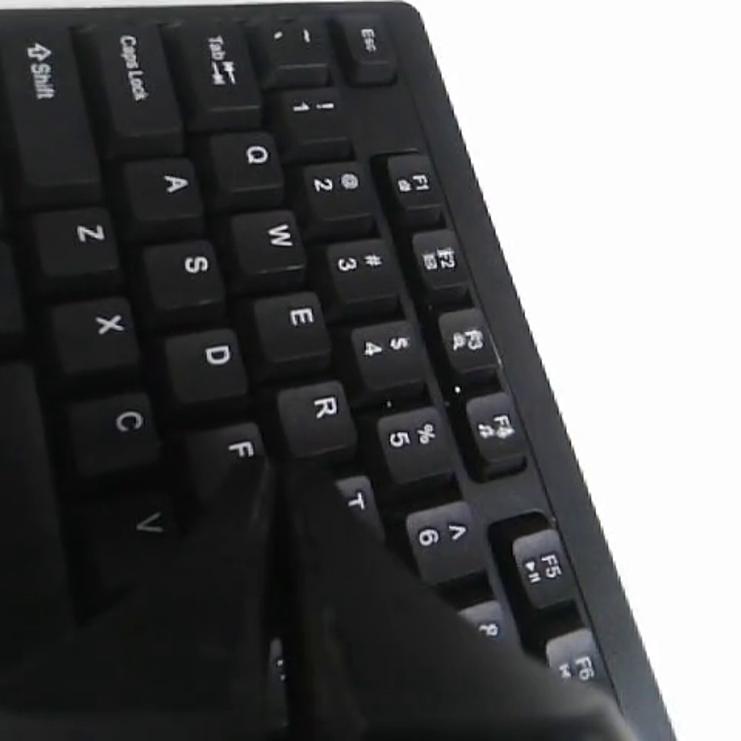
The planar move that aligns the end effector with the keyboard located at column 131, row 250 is 28 millimetres to the left and 37 millimetres up.
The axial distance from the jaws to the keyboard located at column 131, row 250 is 48 millimetres.
